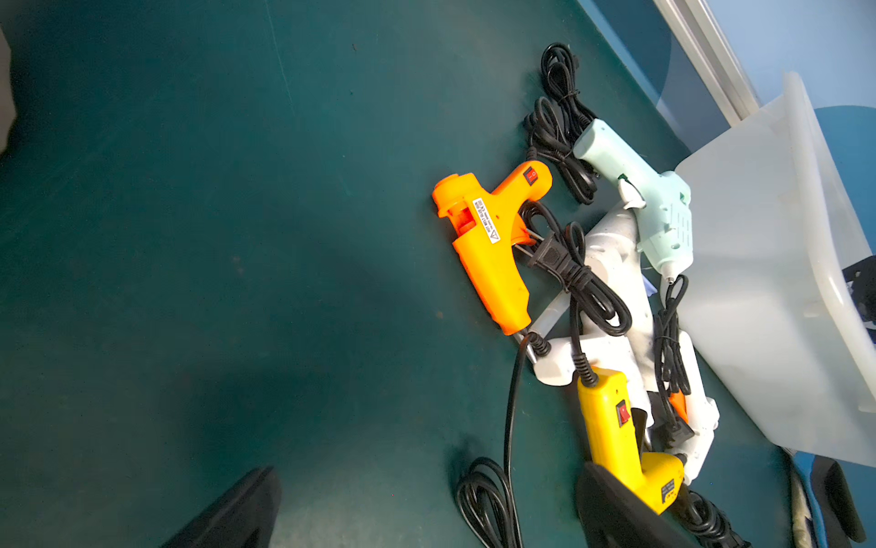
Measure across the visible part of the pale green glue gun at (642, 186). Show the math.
Real span: about 12.1 cm
Edge pixels: (596, 119), (692, 259)
Span in the image = sqrt((692 - 596)^2 + (259 - 119)^2) = 170 px
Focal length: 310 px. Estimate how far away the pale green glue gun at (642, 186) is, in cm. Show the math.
Depth = focal length * real span / span in the image = 310 * 12.1 / 170 = 22.1 cm
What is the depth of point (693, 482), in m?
0.288
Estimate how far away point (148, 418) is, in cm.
10.9
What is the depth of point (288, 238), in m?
0.144
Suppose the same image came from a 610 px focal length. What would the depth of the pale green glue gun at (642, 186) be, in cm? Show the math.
Depth = focal length * real span / span in the image = 610 * 12.1 / 170 = 43.4 cm
